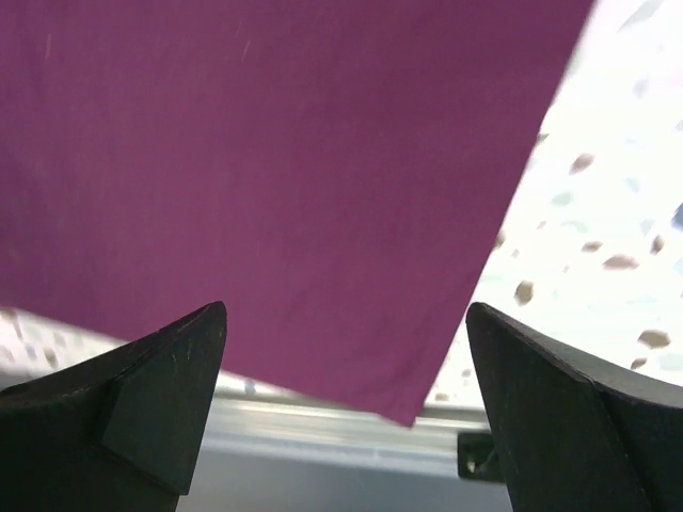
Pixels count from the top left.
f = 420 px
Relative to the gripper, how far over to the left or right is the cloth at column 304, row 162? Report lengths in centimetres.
Left by 2.8 centimetres

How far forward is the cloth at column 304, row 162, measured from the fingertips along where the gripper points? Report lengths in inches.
5.5 inches

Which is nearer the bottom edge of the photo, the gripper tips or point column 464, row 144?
The gripper tips

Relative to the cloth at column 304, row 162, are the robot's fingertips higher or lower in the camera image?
Lower

